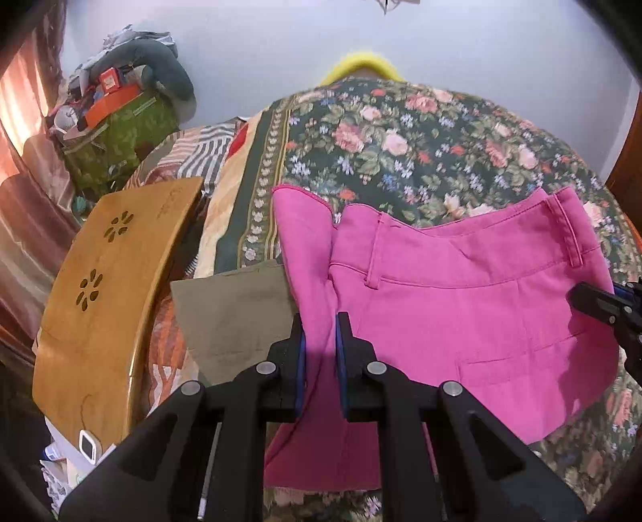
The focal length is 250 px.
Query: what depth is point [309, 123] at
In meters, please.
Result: 0.345 m
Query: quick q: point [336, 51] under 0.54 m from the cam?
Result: no
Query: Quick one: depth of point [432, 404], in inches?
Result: 2.5 in
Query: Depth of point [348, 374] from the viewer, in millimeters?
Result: 79 mm
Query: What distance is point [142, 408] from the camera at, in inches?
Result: 8.3 in
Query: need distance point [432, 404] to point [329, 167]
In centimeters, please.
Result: 29.3 cm
